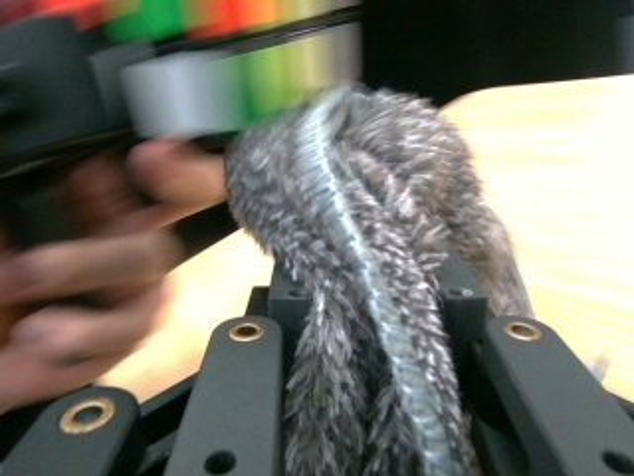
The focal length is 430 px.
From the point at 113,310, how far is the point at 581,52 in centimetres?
145.2

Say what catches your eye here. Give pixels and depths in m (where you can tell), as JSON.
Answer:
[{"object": "cloth", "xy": [371, 260], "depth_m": 0.076}, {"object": "blurred cube", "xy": [232, 68]}]

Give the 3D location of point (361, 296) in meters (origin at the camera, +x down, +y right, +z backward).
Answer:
(0.010, 0.008, -0.074)

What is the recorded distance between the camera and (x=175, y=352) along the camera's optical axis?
0.331 metres

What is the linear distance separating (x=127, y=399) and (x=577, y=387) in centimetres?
6.4

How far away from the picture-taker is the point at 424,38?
4.579 feet

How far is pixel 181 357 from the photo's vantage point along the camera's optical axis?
321mm

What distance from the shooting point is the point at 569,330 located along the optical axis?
20.8cm

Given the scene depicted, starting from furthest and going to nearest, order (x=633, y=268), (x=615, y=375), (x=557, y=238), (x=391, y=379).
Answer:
1. (x=557, y=238)
2. (x=633, y=268)
3. (x=615, y=375)
4. (x=391, y=379)

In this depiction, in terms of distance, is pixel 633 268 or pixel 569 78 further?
pixel 569 78

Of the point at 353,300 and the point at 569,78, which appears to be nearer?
the point at 353,300

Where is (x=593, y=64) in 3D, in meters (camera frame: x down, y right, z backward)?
(-0.502, 0.799, -1.223)

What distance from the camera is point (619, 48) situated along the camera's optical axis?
3.896 ft

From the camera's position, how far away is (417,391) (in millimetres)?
67

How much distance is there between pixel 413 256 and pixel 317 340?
0.076ft

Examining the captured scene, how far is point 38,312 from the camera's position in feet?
0.501

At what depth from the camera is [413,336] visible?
0.070 meters

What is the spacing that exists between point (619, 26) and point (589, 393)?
58.37 inches
